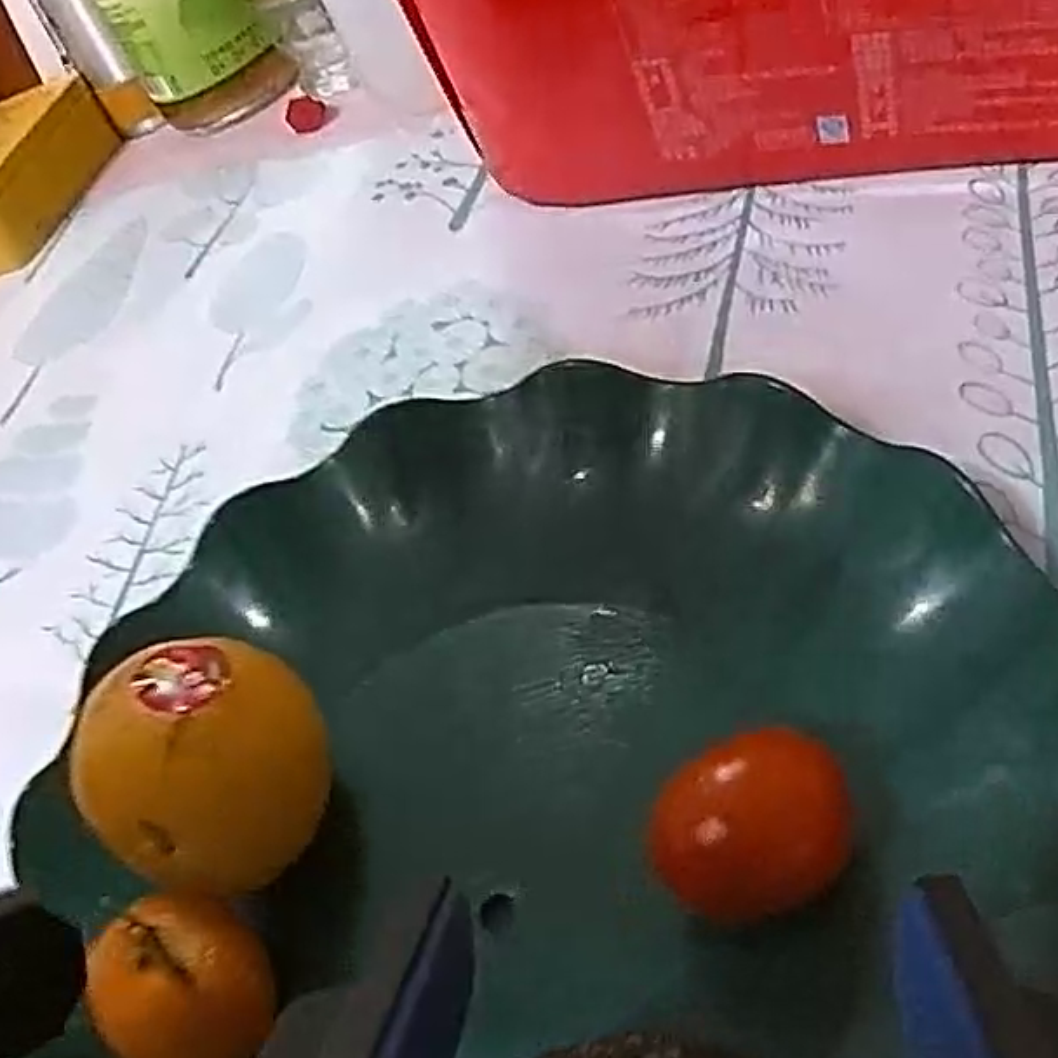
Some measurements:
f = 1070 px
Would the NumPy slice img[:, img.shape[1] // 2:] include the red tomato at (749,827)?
Yes
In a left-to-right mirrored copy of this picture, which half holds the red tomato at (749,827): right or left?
Left
